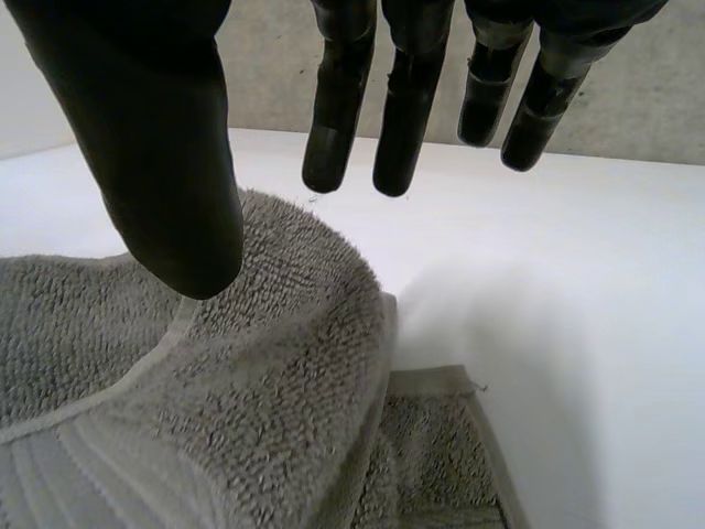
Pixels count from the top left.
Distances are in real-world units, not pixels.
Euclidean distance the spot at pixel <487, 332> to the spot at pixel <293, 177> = 30.8 centimetres
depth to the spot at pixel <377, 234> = 37.9 centimetres
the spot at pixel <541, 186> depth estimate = 46.8 centimetres
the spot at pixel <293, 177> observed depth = 50.4 centimetres
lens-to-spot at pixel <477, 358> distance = 25.9 centimetres
